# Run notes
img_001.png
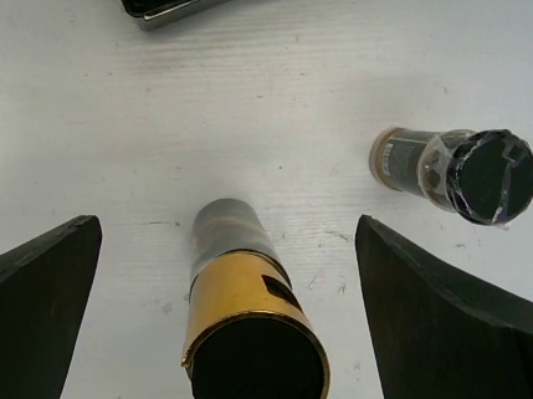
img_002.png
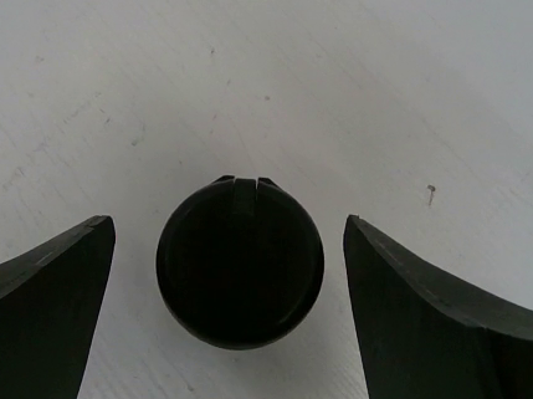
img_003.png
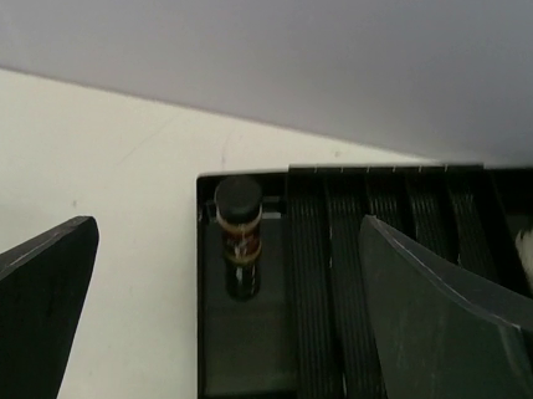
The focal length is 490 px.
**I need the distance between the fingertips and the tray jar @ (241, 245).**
~12.2 inches

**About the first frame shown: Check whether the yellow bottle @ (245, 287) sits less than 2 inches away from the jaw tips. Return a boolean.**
true

